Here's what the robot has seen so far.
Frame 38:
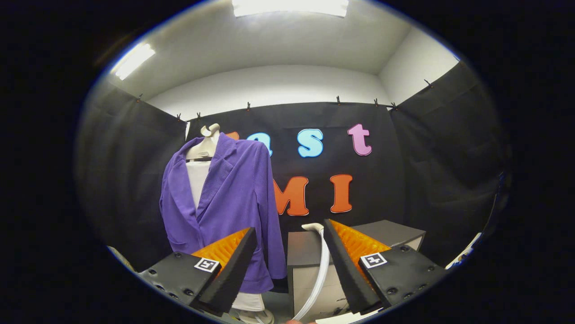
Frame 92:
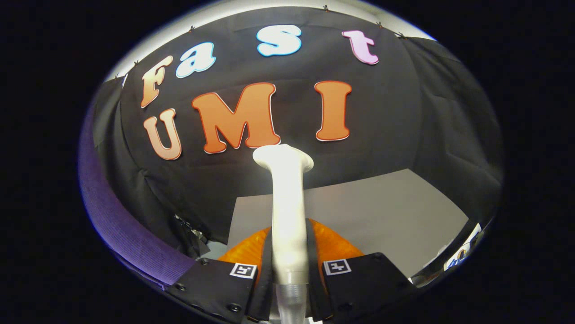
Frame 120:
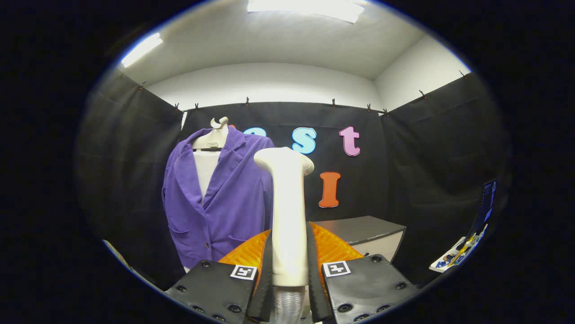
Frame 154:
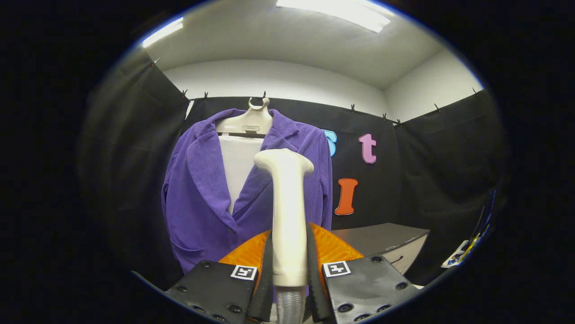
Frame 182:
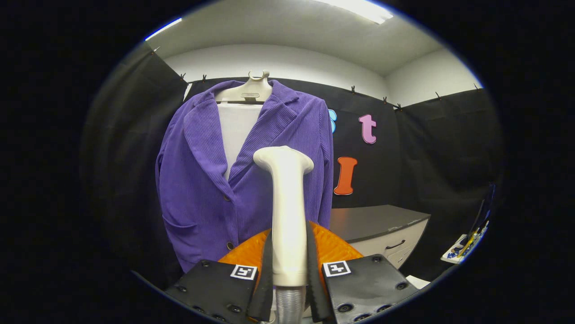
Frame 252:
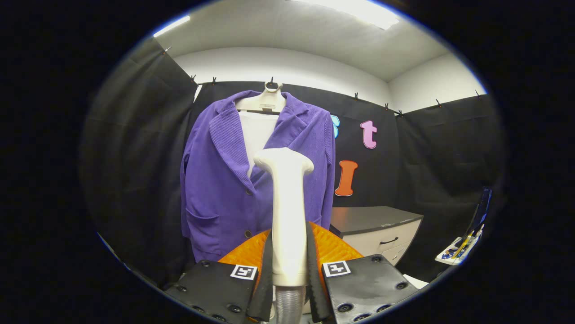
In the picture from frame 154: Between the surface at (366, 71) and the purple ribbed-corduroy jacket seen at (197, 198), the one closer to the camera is the purple ribbed-corduroy jacket seen at (197, 198).
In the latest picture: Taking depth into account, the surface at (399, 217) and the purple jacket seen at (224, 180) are 29.0 inches apart.
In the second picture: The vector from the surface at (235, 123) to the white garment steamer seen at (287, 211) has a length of 22.8 inches.
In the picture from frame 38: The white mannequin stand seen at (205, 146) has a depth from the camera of 18.2 inches.
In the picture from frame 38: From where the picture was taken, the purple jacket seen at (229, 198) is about 15.2 inches away.
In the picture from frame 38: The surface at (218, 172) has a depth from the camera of 16.1 inches.
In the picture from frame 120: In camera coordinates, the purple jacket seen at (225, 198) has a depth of 16.7 inches.
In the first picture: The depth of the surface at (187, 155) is 18.2 inches.
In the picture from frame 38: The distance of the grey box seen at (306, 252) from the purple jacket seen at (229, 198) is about 13.2 inches.
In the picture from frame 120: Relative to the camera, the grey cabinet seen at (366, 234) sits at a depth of 19.9 inches.
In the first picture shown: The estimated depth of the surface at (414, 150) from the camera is 35.8 inches.
